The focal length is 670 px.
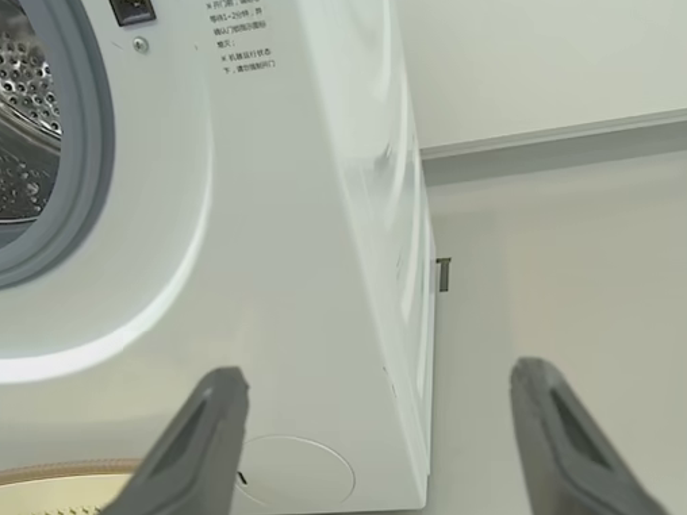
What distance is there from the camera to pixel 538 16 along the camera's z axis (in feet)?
2.969

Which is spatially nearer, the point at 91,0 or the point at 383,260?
the point at 91,0

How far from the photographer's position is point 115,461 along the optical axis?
545 millimetres

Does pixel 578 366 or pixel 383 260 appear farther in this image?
pixel 578 366

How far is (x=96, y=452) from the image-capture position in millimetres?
560

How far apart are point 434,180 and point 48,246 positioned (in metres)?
0.734

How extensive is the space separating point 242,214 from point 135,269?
0.106 meters

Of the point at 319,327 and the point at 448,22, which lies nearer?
the point at 319,327

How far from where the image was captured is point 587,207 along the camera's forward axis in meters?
0.932

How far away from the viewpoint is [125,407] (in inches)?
20.52

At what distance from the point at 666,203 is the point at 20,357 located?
2.601ft

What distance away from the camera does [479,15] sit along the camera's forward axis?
0.912 m

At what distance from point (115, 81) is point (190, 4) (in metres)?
0.075

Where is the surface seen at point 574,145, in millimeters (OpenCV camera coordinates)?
(372, -182, 1080)

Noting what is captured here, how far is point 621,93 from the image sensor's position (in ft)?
3.129

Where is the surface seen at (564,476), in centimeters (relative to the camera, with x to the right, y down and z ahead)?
(2.8, 2.8, 8.2)

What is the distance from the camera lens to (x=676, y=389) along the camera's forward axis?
2.072 ft

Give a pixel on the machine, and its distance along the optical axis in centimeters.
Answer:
[314,219], 39.8 centimeters
